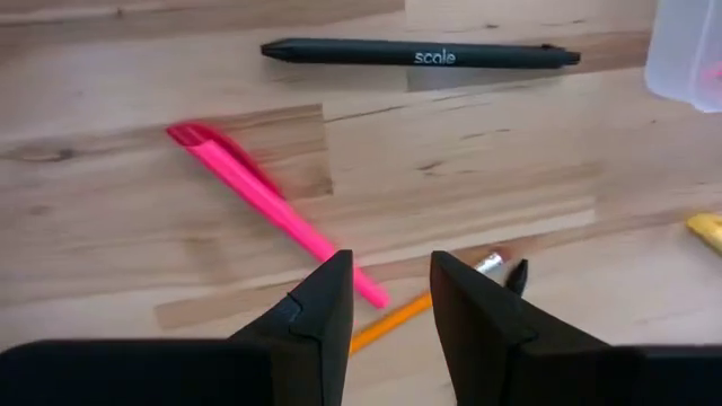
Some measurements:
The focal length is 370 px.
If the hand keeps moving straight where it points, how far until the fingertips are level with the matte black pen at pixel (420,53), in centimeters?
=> Around 7.0cm to go.
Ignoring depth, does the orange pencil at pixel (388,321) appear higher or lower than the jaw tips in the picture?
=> The orange pencil at pixel (388,321) is lower in the picture.
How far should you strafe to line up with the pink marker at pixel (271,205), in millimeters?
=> Roughly 52mm to the left.
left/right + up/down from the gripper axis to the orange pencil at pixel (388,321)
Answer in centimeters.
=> Aligning the claw with the orange pencil at pixel (388,321) in the gripper's frame takes 0.4cm to the right and 7.9cm down.
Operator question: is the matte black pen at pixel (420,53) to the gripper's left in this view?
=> no
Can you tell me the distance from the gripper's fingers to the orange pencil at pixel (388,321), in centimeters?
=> The fingertips are 11.2cm from the orange pencil at pixel (388,321).
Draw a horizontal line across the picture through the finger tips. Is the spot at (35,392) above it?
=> No.
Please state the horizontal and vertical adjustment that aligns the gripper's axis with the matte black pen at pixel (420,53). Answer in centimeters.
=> In gripper coordinates, pointing the fingers straight at the matte black pen at pixel (420,53) calls for a shift of 1.3cm to the right and 6.3cm up.
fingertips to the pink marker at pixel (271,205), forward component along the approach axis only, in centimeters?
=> 5.9cm from the fingertips.
